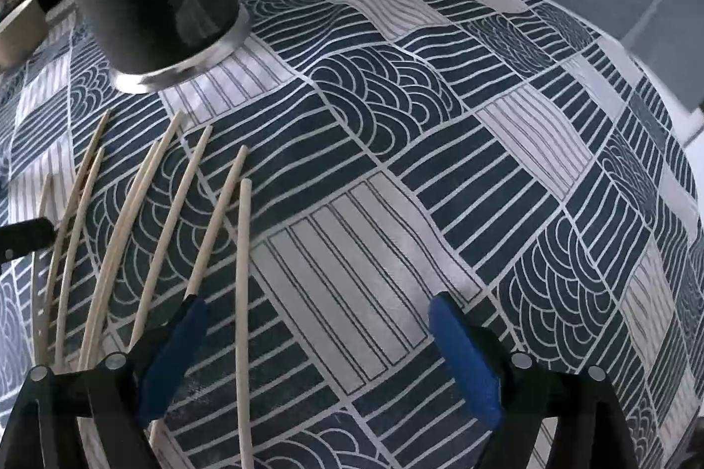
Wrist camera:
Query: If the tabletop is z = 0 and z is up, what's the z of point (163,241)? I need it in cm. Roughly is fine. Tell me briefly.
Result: It's 0 centimetres up.
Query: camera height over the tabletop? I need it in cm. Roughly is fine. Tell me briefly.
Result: It's 12 centimetres up.
